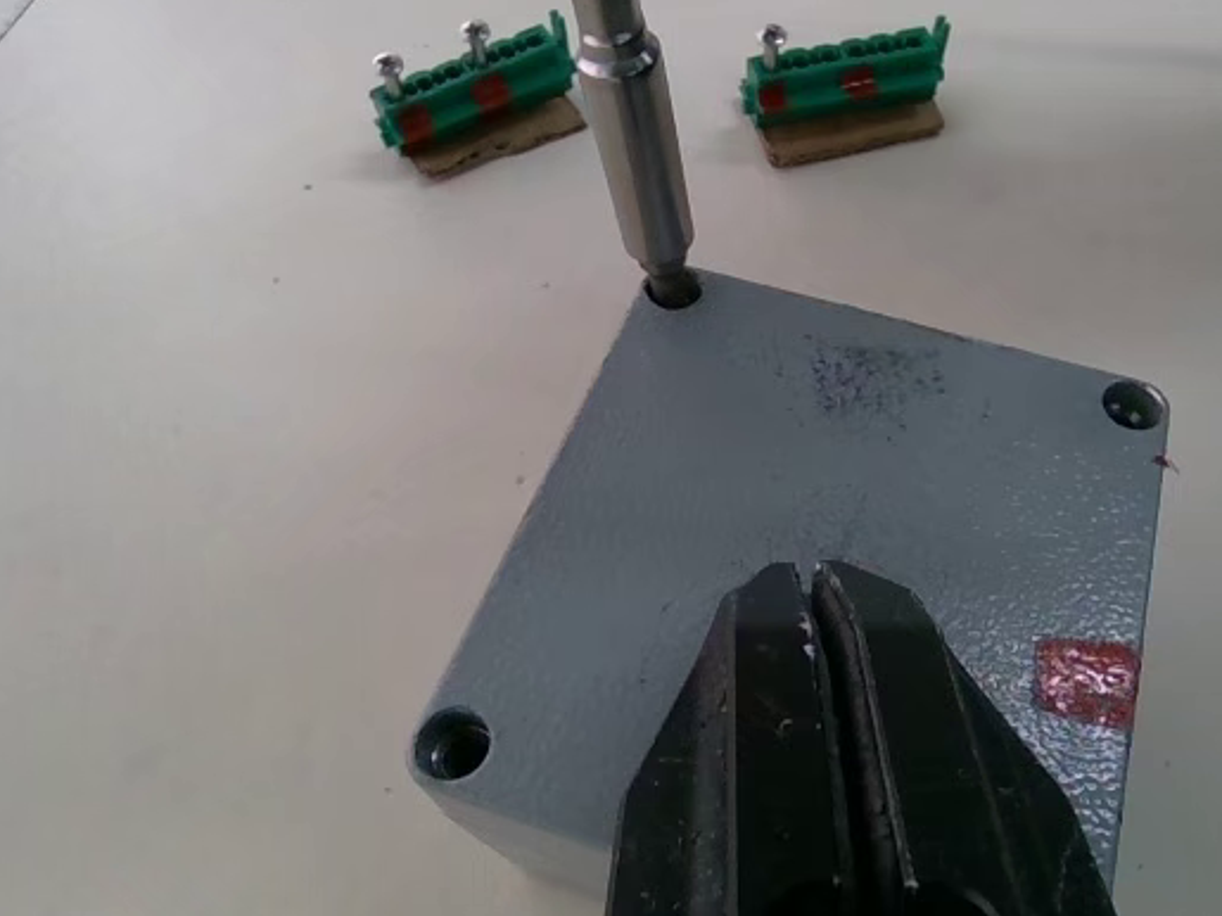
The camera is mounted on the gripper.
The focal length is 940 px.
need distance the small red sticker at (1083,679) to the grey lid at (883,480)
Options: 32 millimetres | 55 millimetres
32 millimetres
